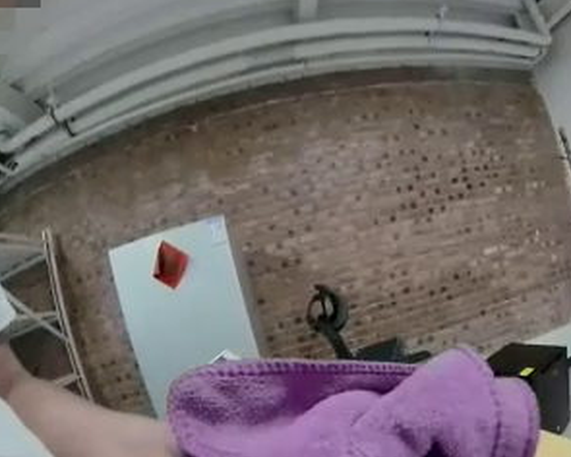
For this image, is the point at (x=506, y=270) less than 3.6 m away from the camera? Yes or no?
yes
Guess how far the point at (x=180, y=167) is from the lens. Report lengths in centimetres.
190.1 cm
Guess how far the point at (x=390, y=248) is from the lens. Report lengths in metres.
1.736 m
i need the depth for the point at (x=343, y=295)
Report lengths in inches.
66.8 in
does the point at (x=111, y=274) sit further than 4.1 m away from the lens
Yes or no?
no
